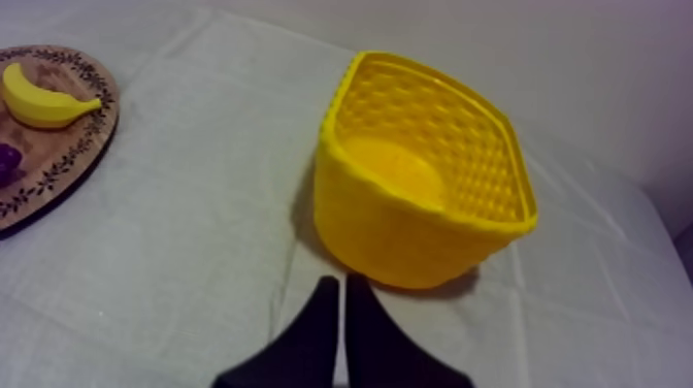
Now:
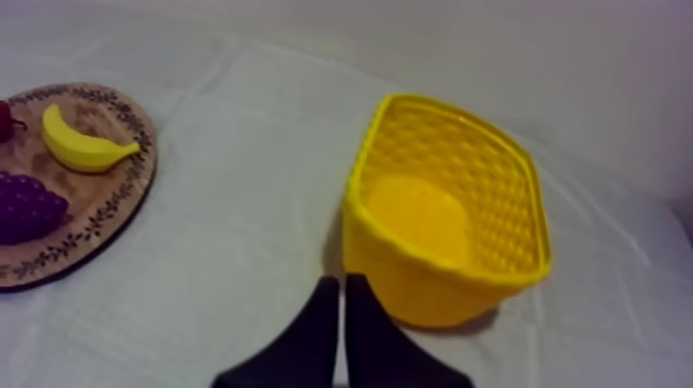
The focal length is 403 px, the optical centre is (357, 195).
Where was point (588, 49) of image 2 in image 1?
[561, 25]
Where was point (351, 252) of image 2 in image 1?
[322, 202]
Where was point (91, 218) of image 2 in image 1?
[45, 172]
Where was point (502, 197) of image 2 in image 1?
[479, 160]
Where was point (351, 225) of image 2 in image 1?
[324, 169]
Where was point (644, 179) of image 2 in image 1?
[616, 160]
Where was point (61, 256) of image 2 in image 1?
[10, 211]
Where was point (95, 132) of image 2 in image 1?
[56, 90]
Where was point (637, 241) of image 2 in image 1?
[613, 218]
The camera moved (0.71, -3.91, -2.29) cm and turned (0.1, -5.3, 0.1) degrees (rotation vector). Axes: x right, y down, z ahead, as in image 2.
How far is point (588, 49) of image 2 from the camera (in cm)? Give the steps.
Same point in image 1: (561, 25)
Lens distortion: too large to triangulate
Estimated depth ≈ 54.3 cm
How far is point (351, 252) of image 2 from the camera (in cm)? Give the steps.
Same point in image 1: (322, 202)
Lens distortion: small
With the camera's turn undone = (322, 202) rotated by (-0.1, 5.3, -0.1) degrees = (359, 203)
Parallax in y = 203 - 252 = -49 px
Pixels from centre = 203 - 195 = 8 px
Depth = (focal length × move down - pixels from centre × move ahead) / parallax = (403 × (-3.91) - 8 × (-2.29)) / (-49) = (-1575.73 - (-18.32)) / (-49) = -1557.41 / (-49) = 31.8 cm
